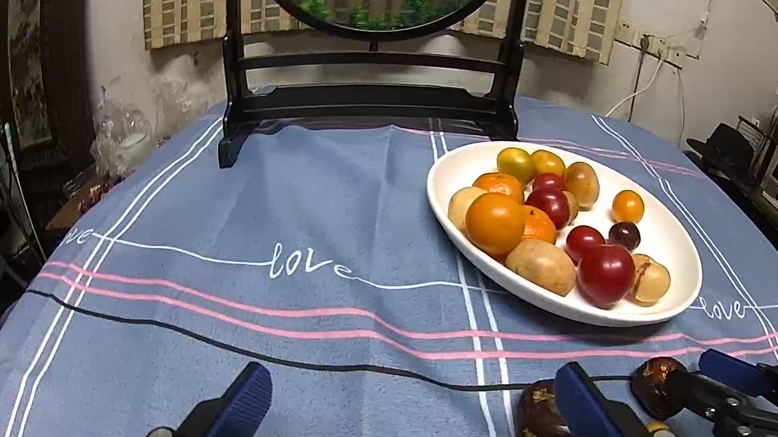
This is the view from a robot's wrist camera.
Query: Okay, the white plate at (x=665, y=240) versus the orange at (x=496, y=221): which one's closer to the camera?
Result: The orange
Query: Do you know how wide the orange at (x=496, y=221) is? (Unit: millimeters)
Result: 37 millimeters
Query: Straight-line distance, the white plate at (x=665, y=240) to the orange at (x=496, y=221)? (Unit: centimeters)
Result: 21.4 centimeters
